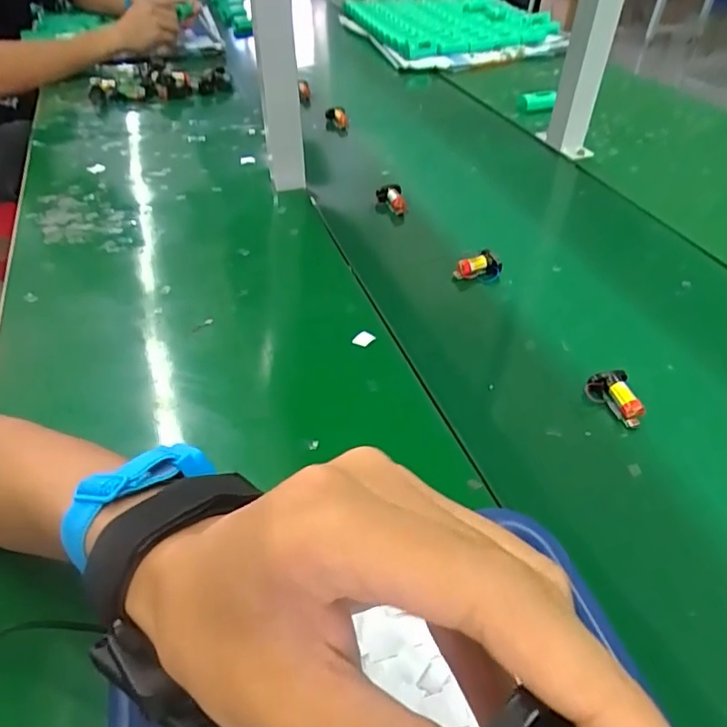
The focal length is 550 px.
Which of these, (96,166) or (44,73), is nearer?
(96,166)

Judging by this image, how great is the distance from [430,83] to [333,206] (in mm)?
518

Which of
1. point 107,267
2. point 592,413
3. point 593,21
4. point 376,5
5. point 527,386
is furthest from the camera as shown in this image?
point 376,5

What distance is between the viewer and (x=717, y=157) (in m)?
0.833

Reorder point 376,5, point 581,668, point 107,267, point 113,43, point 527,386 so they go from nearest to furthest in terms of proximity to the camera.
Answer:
point 581,668 < point 107,267 < point 527,386 < point 113,43 < point 376,5

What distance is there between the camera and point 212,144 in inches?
33.53

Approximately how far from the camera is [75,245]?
609mm

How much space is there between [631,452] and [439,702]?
0.251m

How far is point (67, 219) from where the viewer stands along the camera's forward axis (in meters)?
0.642

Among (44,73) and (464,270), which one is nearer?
(464,270)

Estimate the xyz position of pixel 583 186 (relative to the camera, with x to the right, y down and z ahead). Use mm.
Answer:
(334, -268, 837)

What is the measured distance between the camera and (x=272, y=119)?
0.815 meters

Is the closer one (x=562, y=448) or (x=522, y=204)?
(x=562, y=448)

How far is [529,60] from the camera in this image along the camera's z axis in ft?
3.780

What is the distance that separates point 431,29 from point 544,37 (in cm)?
27.6

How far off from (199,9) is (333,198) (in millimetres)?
726

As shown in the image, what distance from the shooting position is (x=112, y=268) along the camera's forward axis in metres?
0.576

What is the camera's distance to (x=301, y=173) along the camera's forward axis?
3.046 feet

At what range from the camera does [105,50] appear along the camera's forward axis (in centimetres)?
119.3

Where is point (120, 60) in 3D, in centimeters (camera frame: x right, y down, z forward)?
(-51.0, -63.6, 115.8)

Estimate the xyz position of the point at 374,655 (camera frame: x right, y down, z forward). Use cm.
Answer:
(0.6, 15.8, 29.8)

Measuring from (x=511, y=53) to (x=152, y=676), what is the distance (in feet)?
4.369

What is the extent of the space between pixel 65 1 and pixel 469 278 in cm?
118.2
